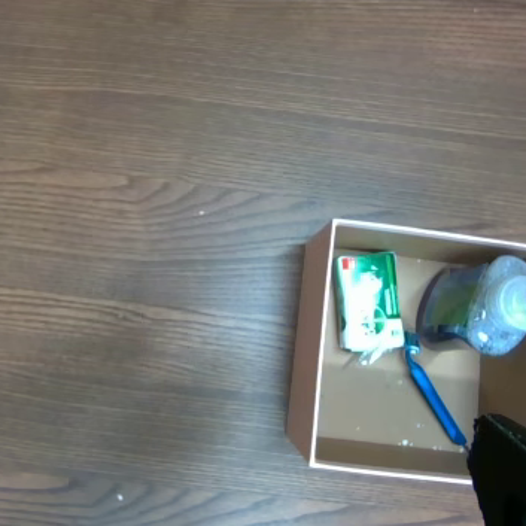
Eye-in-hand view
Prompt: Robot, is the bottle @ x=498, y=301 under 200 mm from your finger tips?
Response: No.

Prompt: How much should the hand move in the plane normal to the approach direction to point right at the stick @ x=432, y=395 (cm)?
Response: 18 right; 24 down

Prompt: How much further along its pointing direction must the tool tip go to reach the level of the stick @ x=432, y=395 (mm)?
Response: 280

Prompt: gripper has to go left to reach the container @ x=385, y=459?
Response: No.

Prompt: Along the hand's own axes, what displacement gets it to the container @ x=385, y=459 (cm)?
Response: 12 right; 24 down; 21 forward

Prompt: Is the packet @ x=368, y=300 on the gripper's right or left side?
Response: right

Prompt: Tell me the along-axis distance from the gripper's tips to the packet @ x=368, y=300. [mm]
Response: 309

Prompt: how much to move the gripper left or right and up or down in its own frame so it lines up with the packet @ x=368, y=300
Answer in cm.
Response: 12 right; 16 down

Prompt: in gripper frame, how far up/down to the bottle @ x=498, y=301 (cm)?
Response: 11 down

